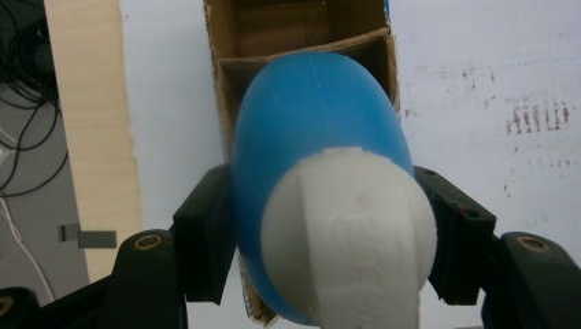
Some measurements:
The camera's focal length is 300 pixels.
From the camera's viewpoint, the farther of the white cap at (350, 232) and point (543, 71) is point (543, 71).
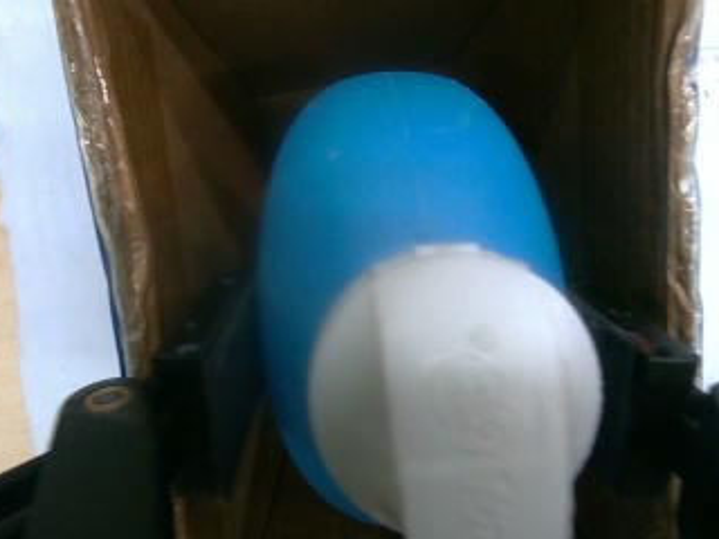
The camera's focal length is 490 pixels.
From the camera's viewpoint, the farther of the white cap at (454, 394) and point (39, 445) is point (39, 445).
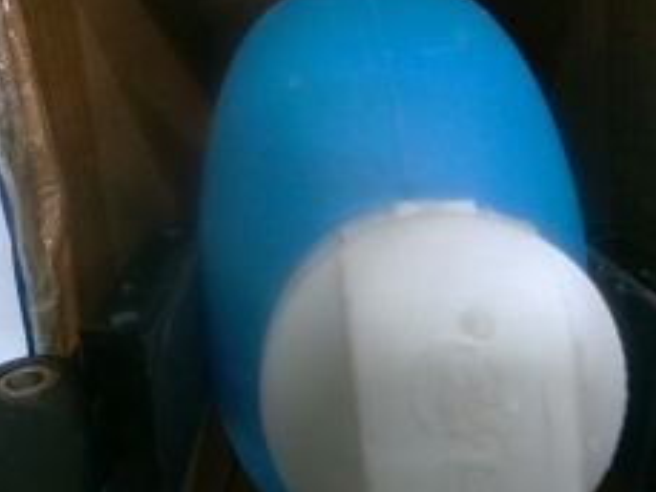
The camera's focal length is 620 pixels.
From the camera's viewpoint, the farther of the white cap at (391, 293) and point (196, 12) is point (196, 12).
